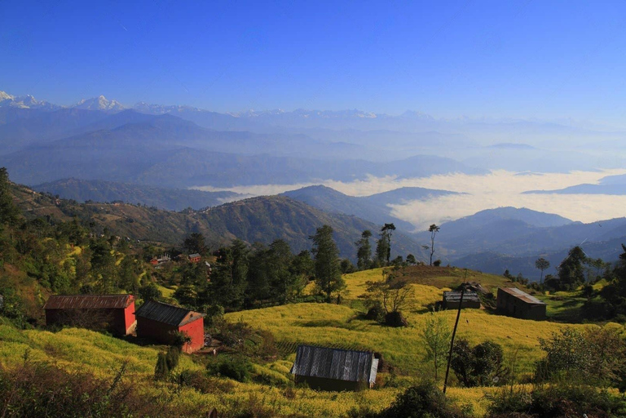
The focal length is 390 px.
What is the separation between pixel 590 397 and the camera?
15.8m

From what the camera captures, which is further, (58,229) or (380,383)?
(58,229)

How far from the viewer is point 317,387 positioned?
2512 centimetres

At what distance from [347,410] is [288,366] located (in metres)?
12.2

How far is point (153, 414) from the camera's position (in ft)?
43.0

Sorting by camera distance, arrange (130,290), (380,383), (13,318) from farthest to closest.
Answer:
(130,290), (13,318), (380,383)

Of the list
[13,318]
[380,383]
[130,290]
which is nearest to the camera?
[380,383]

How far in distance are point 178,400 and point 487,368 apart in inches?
823

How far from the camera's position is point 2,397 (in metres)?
11.5

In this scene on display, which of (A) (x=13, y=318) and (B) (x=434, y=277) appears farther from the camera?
(B) (x=434, y=277)

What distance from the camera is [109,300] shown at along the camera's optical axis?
37.2 m

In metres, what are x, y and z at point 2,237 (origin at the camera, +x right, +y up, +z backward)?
(-36.17, -3.27, -44.94)

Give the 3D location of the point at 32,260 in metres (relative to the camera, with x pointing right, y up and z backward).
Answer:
(-34.23, -6.21, -47.09)

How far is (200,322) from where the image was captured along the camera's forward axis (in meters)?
35.6

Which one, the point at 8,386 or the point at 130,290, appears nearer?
the point at 8,386

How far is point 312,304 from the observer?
57031mm

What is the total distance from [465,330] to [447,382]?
15876 mm

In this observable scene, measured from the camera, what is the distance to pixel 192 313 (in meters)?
34.6

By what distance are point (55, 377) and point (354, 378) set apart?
55.8 feet

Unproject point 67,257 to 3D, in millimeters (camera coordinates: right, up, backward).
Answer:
(-34288, -6767, -53906)

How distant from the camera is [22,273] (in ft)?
145

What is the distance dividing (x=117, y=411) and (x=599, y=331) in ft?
125

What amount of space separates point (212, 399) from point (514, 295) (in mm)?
48740
